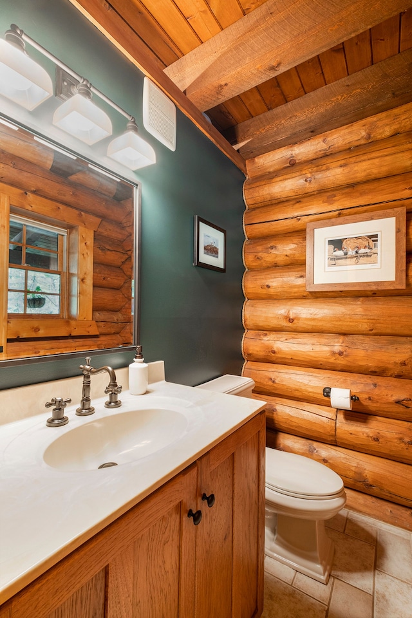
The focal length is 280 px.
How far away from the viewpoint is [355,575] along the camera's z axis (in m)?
1.37

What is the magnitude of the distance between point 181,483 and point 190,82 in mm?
2044

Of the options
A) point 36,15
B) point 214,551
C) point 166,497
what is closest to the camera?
point 166,497

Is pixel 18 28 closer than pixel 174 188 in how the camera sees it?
Yes

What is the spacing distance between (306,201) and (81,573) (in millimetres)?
2284

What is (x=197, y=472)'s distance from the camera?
737mm

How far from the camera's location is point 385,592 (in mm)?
1282

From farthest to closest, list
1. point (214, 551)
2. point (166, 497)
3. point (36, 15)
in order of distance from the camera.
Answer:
1. point (36, 15)
2. point (214, 551)
3. point (166, 497)

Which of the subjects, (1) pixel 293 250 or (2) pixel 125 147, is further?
(1) pixel 293 250

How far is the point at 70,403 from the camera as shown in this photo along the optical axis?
3.57ft

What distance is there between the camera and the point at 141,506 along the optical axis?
0.57 meters

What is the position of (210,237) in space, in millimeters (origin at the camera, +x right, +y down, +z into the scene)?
(29, -500, 1948)

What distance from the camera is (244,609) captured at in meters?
1.01

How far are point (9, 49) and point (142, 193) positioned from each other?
0.68 metres

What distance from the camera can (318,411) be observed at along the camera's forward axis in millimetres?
1971

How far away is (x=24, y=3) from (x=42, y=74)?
322mm

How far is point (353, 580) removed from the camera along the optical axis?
4.39ft

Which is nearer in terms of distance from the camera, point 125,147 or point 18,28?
point 18,28

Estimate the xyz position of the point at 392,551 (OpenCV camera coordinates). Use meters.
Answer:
(1.01, 1.32, 1.51)

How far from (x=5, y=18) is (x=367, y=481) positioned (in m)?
2.83

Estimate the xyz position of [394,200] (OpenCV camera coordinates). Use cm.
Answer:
(122, -70, 179)

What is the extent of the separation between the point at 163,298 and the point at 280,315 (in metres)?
1.05

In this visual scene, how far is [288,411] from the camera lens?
6.81 feet
